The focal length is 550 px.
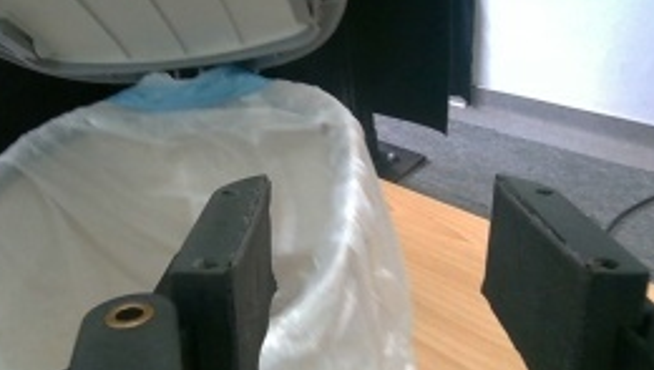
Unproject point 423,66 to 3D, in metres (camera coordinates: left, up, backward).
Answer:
(-0.270, 0.330, -1.526)

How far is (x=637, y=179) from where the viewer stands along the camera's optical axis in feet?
5.107

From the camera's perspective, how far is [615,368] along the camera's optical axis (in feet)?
0.241

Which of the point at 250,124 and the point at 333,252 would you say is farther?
the point at 250,124

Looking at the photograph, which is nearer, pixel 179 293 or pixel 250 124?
pixel 179 293

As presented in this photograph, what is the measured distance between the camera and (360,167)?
9.04 inches

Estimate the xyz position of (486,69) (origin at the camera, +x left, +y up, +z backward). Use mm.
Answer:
(-570, 413, -1947)

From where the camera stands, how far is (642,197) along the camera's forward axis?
1.493m

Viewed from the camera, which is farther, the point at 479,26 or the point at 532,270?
the point at 479,26

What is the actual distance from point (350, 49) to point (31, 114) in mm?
892

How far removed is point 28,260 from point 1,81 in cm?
90.1

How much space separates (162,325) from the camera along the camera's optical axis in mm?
64

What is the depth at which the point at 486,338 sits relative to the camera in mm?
437

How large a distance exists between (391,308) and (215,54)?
164 millimetres

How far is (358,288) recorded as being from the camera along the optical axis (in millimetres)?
189

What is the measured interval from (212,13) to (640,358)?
0.245 meters

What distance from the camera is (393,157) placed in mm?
1817

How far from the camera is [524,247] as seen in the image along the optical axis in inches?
3.47

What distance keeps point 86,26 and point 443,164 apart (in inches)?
62.19

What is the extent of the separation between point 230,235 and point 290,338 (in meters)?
0.088

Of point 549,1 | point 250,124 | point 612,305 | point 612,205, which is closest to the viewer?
point 612,305

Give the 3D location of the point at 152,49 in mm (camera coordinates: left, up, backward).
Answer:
(94, 73, -295)

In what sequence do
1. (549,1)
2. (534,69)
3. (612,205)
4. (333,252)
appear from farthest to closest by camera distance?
1. (534,69)
2. (549,1)
3. (612,205)
4. (333,252)
